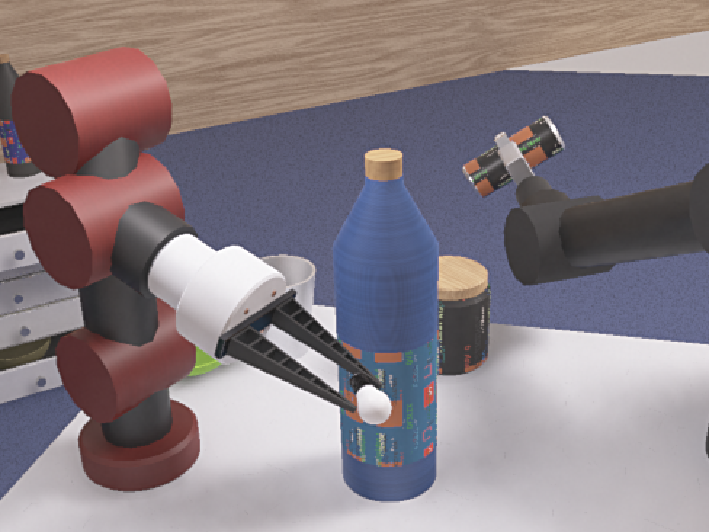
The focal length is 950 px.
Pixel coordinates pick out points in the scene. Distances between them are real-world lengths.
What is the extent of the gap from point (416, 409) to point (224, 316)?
21.6 cm

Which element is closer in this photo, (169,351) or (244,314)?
(244,314)

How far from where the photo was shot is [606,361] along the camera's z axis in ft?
3.451

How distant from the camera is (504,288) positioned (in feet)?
9.403

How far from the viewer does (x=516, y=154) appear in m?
1.184

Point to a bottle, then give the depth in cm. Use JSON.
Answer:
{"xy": [388, 333], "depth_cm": 77.4}

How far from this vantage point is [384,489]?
0.843m

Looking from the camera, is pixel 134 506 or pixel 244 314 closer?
pixel 244 314

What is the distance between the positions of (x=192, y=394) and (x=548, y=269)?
0.404 m

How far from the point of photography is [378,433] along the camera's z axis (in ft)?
2.684

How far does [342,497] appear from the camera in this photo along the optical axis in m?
0.857

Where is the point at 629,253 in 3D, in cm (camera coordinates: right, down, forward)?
(27.3, -1.2, 95.0)

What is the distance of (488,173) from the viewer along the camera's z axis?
129.0cm

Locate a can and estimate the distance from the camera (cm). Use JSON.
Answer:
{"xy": [532, 147], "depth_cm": 127.7}

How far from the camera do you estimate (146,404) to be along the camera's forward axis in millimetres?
861

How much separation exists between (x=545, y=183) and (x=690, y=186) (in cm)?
29.1

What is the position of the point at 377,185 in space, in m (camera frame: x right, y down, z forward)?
(0.018, -0.063, 0.749)

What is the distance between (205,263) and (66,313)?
1.904 meters

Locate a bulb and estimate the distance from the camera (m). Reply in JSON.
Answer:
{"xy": [369, 400], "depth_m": 0.667}
